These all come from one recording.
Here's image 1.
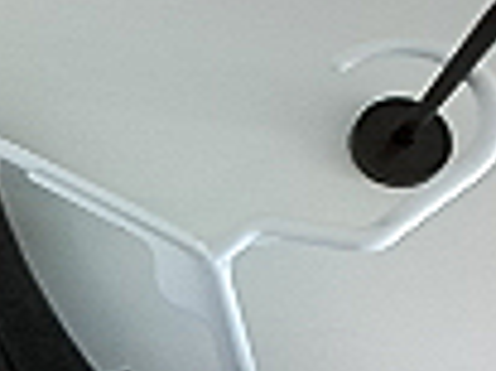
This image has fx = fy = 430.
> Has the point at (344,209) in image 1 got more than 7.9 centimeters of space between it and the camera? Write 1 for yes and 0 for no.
1
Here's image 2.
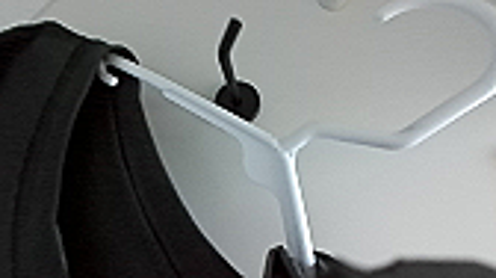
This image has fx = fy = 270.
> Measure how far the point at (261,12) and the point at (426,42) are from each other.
16.1 centimeters
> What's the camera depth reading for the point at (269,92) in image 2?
24.7 centimeters
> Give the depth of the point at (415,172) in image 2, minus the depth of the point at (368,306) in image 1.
5.6 centimeters
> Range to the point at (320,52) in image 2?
25.2 centimeters
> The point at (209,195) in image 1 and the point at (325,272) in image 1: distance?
6.0 centimeters
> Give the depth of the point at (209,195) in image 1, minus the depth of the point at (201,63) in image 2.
-6.4 centimeters
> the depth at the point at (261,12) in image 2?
26.3 centimeters
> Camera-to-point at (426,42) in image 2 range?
25.0 centimeters
